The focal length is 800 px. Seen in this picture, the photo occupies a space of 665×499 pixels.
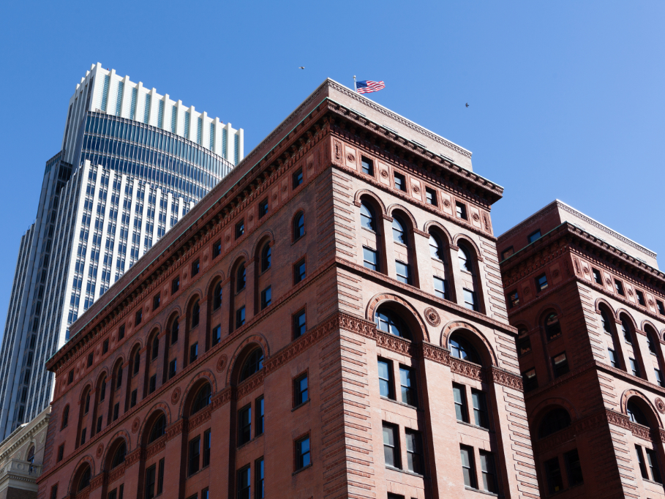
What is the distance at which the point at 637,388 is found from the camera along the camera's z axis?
62.7m

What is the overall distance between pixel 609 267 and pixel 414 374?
29.7 metres

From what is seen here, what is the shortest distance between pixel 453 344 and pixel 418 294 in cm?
407

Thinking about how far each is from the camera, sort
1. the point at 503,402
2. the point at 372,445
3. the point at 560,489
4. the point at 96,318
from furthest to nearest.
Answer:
1. the point at 96,318
2. the point at 560,489
3. the point at 503,402
4. the point at 372,445

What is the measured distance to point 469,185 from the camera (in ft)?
193

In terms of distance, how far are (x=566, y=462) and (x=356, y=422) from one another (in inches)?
1002

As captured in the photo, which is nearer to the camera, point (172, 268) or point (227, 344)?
point (227, 344)

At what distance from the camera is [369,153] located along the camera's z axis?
53.8m

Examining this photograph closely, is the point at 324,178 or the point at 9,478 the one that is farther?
the point at 9,478

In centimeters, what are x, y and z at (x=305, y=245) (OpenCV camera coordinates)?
(-170, -25, 5029)

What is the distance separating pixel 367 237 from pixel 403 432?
41.4ft

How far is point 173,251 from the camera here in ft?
213

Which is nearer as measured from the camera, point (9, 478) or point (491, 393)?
point (491, 393)

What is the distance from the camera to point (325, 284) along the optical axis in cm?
4675

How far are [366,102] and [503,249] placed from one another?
84.4 feet

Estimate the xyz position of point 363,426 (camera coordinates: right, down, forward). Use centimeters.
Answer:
(159, 916, 4168)

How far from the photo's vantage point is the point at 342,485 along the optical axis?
39418 mm

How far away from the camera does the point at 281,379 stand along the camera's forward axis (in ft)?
155

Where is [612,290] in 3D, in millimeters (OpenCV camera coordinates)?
(23521, 3469, 67788)

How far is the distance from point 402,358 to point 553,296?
80.3 feet

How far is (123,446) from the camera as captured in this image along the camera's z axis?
6199 cm

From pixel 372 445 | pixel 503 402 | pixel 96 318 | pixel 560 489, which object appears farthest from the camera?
pixel 96 318

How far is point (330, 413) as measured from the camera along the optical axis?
42.1 m
